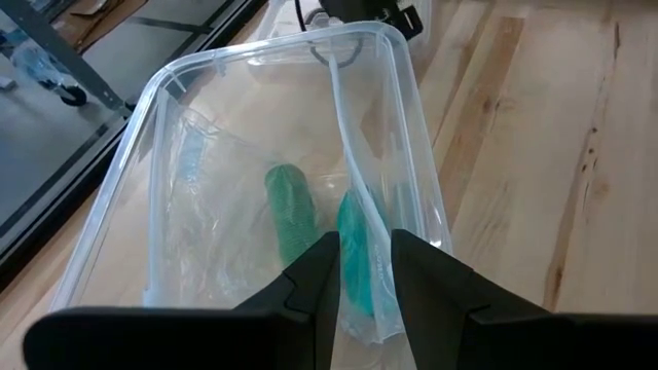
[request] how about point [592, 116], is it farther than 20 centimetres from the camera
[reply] Yep.
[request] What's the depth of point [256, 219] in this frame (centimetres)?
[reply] About 34.0 centimetres.
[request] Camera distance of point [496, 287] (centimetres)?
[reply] About 6.7 centimetres.
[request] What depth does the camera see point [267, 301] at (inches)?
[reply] About 2.4 inches.
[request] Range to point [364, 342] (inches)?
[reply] About 10.4 inches.
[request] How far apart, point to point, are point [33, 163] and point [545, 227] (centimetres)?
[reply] About 265.2 centimetres.
